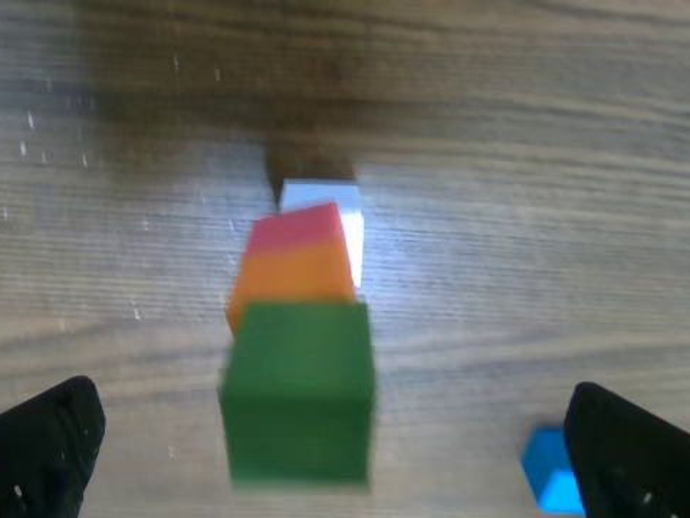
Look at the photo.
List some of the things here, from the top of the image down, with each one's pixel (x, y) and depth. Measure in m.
- white block: [296, 194]; 0.160 m
- orange block: [318, 271]; 0.108 m
- green block: [296, 390]; 0.076 m

